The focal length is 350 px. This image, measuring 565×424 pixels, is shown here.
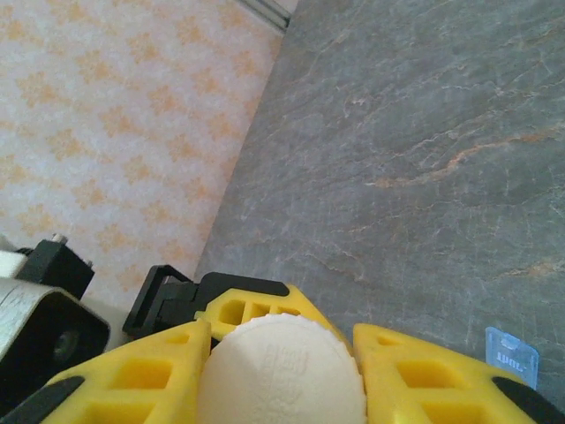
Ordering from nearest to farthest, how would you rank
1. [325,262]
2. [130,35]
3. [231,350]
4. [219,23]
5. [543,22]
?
[231,350] < [543,22] < [325,262] < [130,35] < [219,23]

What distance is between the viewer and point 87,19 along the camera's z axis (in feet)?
1.89

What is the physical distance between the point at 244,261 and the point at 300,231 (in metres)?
0.14

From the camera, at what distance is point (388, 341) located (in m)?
0.08

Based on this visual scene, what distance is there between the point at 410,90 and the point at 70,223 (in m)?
0.61

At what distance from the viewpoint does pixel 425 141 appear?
334mm

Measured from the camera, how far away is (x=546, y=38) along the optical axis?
270 mm

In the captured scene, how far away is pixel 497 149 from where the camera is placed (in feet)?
0.91

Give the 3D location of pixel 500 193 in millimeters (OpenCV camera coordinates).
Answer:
(166, -12, 264)

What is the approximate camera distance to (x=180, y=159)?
70.3 cm

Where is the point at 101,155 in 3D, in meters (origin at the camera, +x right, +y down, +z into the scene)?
(-0.339, -0.098, 0.631)

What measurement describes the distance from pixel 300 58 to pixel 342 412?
599mm

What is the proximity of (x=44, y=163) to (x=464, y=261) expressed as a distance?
2.141 ft

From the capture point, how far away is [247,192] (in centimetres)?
60.5

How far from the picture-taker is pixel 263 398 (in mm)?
72

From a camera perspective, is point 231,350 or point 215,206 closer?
point 231,350

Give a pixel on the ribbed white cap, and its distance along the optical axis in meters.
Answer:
(282, 366), 0.075 meters

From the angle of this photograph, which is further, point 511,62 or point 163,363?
point 511,62
